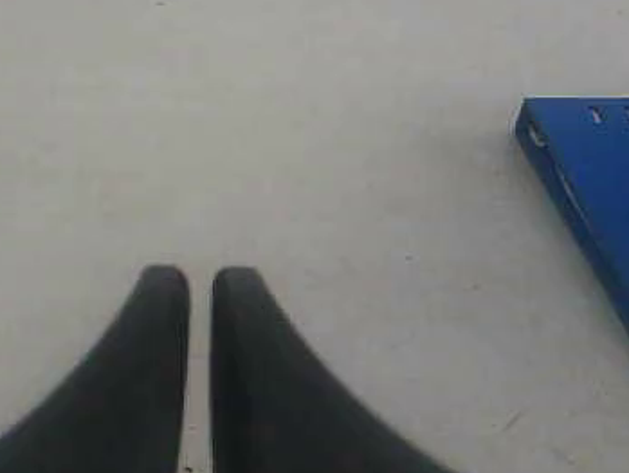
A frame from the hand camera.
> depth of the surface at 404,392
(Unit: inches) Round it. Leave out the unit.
13
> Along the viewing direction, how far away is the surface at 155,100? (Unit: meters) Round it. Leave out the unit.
0.46
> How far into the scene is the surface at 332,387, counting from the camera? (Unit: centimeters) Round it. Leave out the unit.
9
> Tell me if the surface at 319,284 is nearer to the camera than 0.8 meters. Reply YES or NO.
YES
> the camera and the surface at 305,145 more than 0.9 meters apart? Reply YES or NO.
NO
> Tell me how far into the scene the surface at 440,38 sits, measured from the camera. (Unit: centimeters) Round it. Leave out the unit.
55
